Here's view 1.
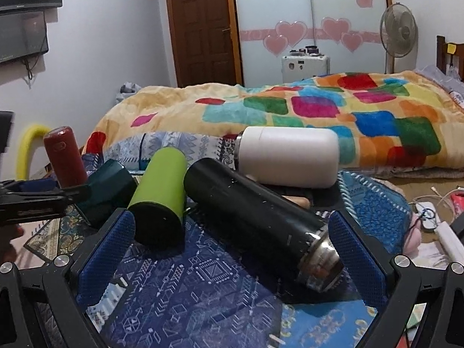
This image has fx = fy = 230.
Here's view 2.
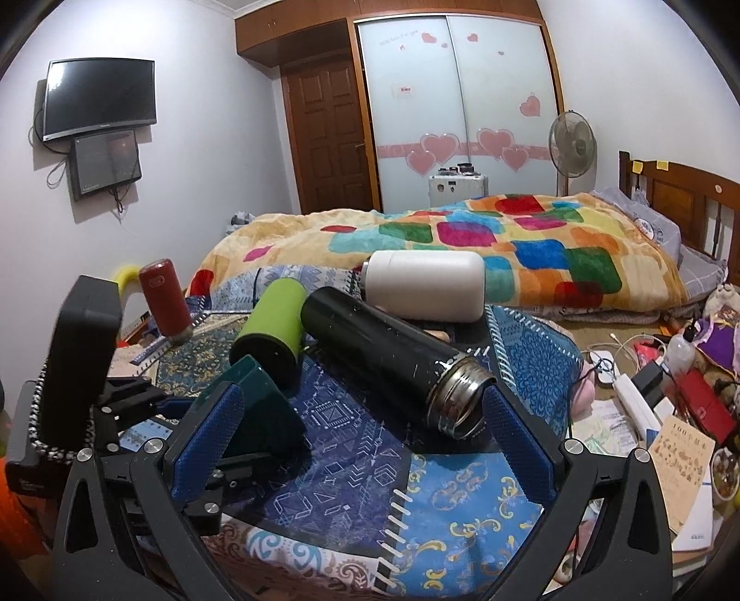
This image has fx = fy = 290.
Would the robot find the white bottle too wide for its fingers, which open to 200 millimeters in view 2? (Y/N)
N.
